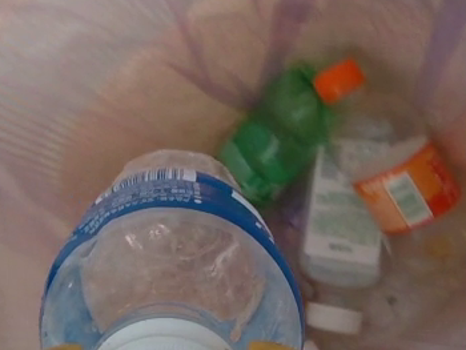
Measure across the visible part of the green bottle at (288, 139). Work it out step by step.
Real size ≈ 6.1 cm
Endpoints: (251, 112), (313, 158)
Apparent size = √((313 − 251)² + (158 − 112)²) = 77 px
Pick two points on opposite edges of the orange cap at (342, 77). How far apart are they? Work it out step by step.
Real size ≈ 3.1 cm
Endpoints: (317, 93), (360, 68)
Apparent size = √((360 − 317)² + (93 − 68)²) = 50 px
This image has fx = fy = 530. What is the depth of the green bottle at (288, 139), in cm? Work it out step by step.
Depth = focal length × real size / apparent size = 530 × 6.1 / 77 = 42.0 cm
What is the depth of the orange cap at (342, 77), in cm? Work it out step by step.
Depth = focal length × real size / apparent size = 530 × 3.1 / 50 = 32.9 cm
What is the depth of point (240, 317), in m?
0.11
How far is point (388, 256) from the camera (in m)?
0.39
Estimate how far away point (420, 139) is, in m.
0.34
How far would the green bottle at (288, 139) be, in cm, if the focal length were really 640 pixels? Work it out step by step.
Depth = focal length × real size / apparent size = 640 × 6.1 / 77 = 50.7 cm
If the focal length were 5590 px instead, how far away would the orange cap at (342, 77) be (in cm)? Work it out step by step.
Depth = focal length × real size / apparent size = 5590 × 3.1 / 50 = 346.6 cm
